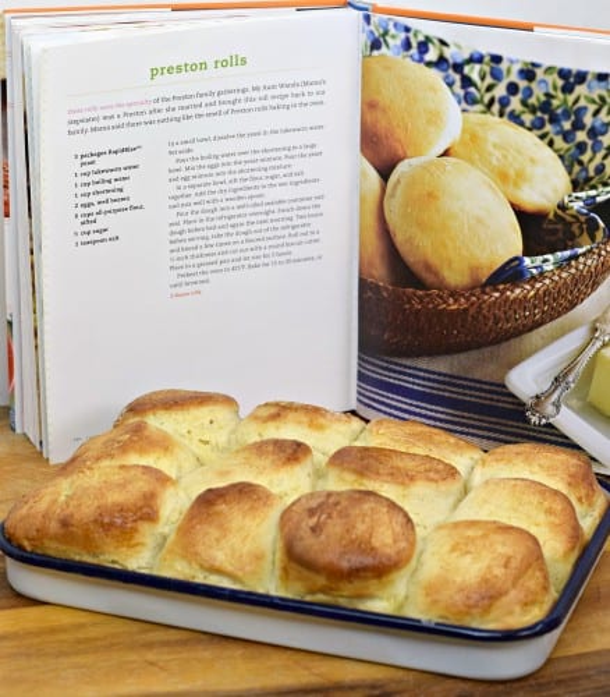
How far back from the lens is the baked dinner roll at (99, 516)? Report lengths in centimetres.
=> Approximately 102.5 centimetres.
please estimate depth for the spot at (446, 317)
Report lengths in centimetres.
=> Approximately 120.0 centimetres.
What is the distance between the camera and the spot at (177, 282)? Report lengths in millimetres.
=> Approximately 1190 millimetres.
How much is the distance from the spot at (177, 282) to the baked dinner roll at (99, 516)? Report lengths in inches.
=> Approximately 8.0 inches.
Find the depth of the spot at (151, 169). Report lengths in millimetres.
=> Approximately 1161 millimetres.
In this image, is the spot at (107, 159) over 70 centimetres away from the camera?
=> Yes.
